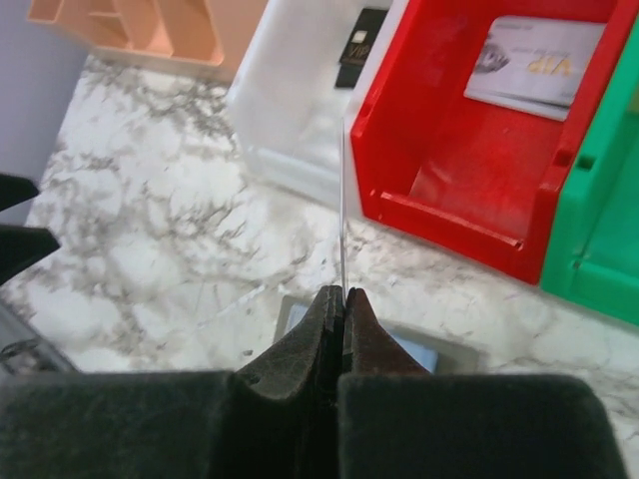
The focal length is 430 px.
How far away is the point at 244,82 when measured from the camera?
321mm

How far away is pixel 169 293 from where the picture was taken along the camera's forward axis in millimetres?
442

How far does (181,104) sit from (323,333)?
1.506 feet

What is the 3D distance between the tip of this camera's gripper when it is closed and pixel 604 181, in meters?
0.15

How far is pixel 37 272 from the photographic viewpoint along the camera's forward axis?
23.79 inches

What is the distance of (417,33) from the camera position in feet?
0.82

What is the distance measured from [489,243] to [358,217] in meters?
0.12

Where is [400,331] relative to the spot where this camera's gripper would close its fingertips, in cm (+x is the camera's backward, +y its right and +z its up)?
(-14.4, 4.6, -4.4)

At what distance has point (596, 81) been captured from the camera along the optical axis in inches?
7.14

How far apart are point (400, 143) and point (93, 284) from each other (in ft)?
1.36

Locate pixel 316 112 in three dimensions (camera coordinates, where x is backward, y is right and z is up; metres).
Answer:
(-0.377, -0.002, 0.110)

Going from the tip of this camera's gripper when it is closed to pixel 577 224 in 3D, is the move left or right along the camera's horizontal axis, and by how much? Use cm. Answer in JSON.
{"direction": "right", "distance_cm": 10.5}

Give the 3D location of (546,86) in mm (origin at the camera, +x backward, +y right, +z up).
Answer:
(-262, 145, 98)

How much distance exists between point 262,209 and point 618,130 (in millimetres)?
282

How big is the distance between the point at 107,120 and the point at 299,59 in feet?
1.14

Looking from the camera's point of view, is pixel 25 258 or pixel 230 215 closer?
pixel 25 258

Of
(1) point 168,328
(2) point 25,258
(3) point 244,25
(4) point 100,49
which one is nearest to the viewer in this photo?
(2) point 25,258

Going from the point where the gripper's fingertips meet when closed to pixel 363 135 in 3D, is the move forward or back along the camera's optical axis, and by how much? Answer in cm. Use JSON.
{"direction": "forward", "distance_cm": 10.0}

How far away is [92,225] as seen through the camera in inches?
21.65

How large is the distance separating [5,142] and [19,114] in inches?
1.72

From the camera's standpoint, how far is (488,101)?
0.28 metres

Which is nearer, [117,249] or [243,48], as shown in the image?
[243,48]

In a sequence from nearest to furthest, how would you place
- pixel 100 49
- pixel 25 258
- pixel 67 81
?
pixel 25 258 < pixel 100 49 < pixel 67 81

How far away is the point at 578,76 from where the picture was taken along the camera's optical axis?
251 mm

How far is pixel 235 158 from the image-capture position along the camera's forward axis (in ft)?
1.40

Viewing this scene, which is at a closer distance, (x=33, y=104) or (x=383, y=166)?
(x=383, y=166)

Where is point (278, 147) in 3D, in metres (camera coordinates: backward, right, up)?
(-0.362, -0.033, 0.076)
